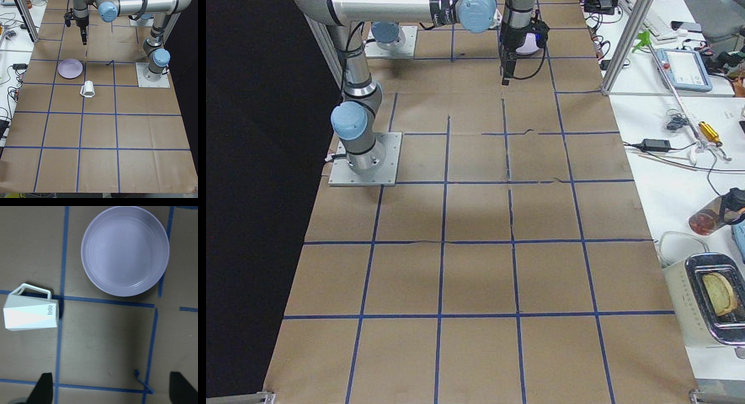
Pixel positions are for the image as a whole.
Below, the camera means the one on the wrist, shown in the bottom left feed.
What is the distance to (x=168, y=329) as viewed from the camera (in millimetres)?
493

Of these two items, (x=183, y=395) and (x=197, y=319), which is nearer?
(x=183, y=395)

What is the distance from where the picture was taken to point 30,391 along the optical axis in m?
0.516

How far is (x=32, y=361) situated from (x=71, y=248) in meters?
0.306

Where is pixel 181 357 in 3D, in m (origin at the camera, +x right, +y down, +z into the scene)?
(0.218, 0.139, 0.507)

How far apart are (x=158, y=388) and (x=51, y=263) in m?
0.436

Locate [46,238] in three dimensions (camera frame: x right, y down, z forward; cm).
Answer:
(-12.3, -15.7, 44.5)

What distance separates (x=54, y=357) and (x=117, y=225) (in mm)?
363

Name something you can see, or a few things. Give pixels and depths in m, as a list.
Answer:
- white mug [29, 316]: 0.409 m

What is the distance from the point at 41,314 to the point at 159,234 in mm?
317

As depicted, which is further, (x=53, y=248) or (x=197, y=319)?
(x=197, y=319)

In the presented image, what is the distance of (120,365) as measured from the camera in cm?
50.8

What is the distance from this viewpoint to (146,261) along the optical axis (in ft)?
1.485

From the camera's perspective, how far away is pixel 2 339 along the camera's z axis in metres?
0.488

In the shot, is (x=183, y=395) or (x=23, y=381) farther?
(x=23, y=381)

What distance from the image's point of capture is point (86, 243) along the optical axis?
1.422 ft

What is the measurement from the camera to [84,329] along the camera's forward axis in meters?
0.488

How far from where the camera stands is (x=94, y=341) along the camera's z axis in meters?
0.494
